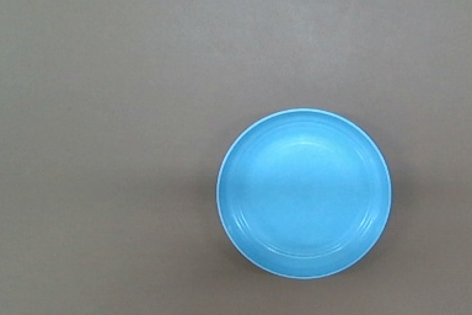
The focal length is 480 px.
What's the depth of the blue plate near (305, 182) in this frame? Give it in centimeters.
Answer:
Approximately 55.8 centimeters.
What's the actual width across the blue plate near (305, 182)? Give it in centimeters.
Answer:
About 19.6 centimeters.
